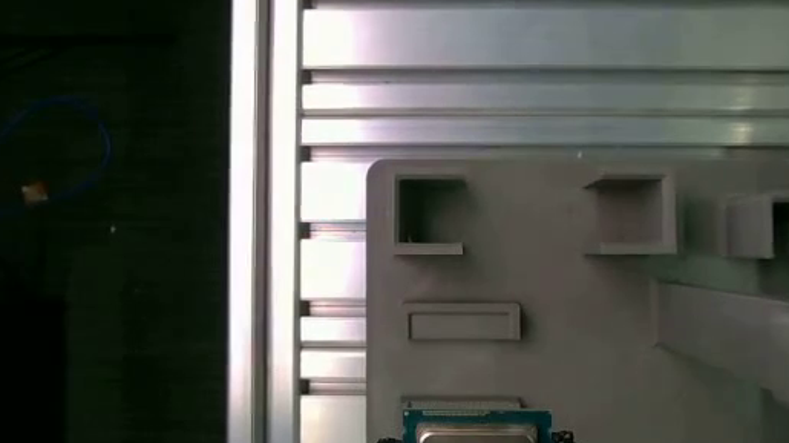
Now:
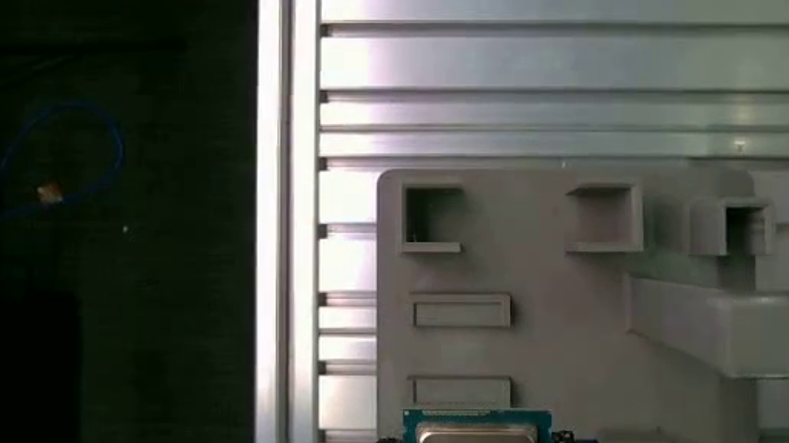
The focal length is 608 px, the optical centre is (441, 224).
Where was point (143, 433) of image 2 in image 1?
[131, 441]
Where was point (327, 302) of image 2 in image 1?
[310, 311]
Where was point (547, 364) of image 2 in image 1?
[562, 382]
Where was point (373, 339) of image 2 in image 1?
[362, 354]
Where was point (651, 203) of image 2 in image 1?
[682, 198]
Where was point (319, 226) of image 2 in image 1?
[301, 224]
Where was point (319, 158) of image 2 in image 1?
[301, 147]
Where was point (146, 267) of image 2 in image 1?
[134, 269]
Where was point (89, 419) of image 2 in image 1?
[75, 426]
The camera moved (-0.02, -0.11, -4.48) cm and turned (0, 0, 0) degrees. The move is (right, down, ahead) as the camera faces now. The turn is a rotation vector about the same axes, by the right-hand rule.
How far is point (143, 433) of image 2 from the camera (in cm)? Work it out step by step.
In image 1: (131, 441)
Lens distortion: small
Without the rotation = (131, 441) rotated by (0, 0, 0) degrees = (131, 441)
Disparity in x = 131 - 143 = -12 px
Pixels from centre = 131 - 441 = -310 px
Depth = (focal length * move right - pixels from centre * move ahead) / disparity = (608 * (-0.02) - (-310) * (-4.48)) / (-12) = (-12.16 - 1388.8) / (-12) = -1400.96 / (-12) = 116.7 cm
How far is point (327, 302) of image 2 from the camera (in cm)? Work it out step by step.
In image 1: (310, 311)
Lens distortion: small
Without the rotation = (310, 311) rotated by (0, 0, 0) degrees = (310, 311)
Disparity in x = 310 - 327 = -17 px
Pixels from centre = 310 - 441 = -131 px
Depth = (focal length * move right - pixels from centre * move ahead) / disparity = (608 * (-0.02) - (-131) * (-4.48)) / (-17) = (-12.16 - 586.88) / (-17) = -599.04 / (-17) = 35.2 cm
